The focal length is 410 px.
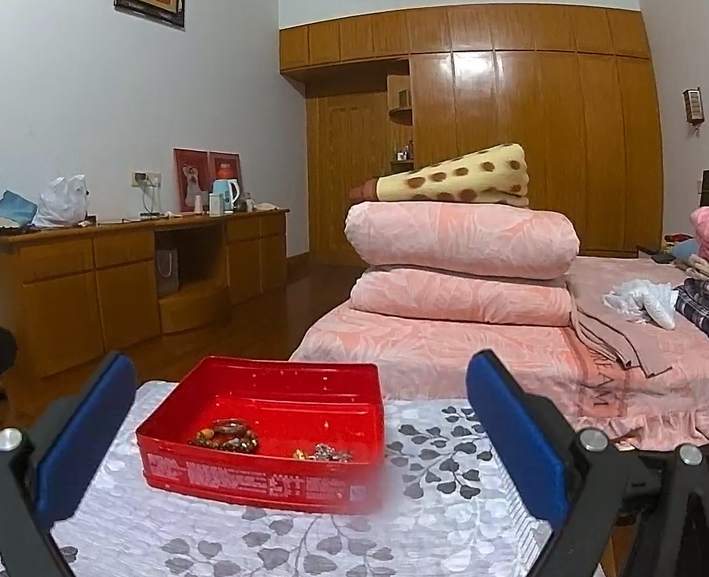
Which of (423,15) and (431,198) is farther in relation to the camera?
(423,15)

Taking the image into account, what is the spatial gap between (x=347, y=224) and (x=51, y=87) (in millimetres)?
1776

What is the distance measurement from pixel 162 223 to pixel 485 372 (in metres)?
2.02

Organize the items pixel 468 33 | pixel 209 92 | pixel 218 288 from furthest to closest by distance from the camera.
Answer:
pixel 468 33 > pixel 209 92 > pixel 218 288

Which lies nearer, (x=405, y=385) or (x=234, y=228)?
(x=405, y=385)

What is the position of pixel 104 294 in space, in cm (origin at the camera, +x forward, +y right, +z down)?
(157.0, -111.1, 5.3)

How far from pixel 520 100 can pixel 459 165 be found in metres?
2.47

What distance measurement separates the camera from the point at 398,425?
0.51 m

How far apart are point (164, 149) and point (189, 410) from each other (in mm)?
2382

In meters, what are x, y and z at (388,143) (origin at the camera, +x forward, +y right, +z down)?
(3.823, 0.362, -1.416)

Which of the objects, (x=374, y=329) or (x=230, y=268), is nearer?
(x=374, y=329)

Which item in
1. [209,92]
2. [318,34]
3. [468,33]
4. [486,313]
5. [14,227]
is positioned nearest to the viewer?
[486,313]

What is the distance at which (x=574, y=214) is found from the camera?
2.98 metres

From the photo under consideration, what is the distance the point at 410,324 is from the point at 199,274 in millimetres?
1759

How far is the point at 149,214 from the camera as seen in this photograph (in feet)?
7.31

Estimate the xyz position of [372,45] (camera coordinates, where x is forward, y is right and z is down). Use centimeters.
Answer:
(320.2, 21.8, -216.6)

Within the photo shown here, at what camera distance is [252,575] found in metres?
0.26

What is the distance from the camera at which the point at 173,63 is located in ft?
7.43

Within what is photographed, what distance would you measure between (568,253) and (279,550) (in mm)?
927

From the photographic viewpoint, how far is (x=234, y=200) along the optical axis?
98.08 inches

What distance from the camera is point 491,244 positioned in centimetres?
98.3

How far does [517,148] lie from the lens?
3.311ft

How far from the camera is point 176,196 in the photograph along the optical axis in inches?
98.53
